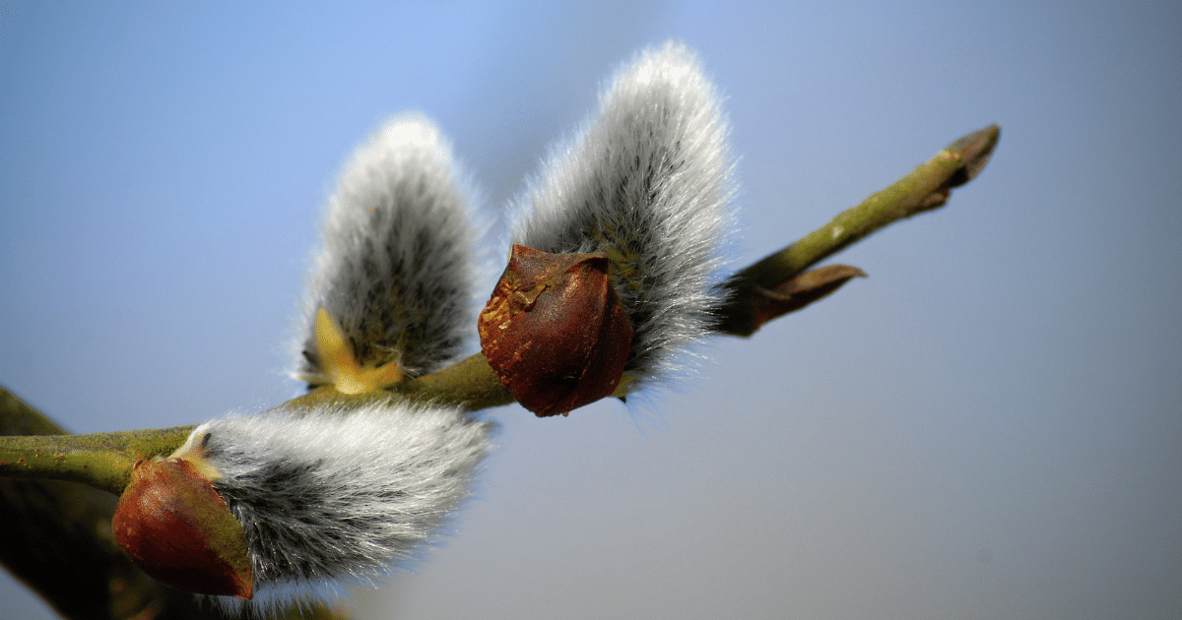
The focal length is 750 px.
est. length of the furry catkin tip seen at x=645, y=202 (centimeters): 1.9
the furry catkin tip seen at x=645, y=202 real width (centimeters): 1.2
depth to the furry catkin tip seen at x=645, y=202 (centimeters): 4.3
